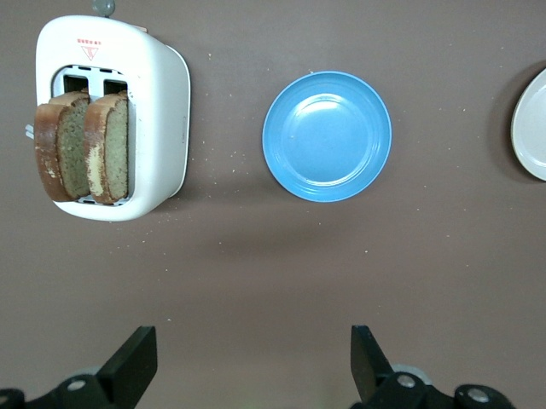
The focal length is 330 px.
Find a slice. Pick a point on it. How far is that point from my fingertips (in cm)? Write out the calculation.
Where the fingertips would meet: at (255, 333), depth: about 16.4 cm
Slice: at (60, 118), depth: about 30.2 cm
Forward = object depth - fingertip depth = 30.2 - 16.4 = 13.8 cm
Right of the fingertips: about -18.9 cm
Down from the fingertips: about -14.5 cm
Total distance = sqrt(forward^2 + right^2 + down^2) = sqrt(13.8^2 + (-18.9)^2 + (-14.5)^2) = 27.5 cm
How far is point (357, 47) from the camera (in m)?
0.495
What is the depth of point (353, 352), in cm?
14.7
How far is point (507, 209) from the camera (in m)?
0.571
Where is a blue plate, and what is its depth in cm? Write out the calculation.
Position in the image: (327, 127)
Edge pixels: (327, 72), (327, 201)
Span in the image = 201 - 72 = 129 px
Physical span: about 19.6 cm
Distance from the camera = focal length * physical span / span in the image = 330 * 19.6 / 129 = 50.1 cm
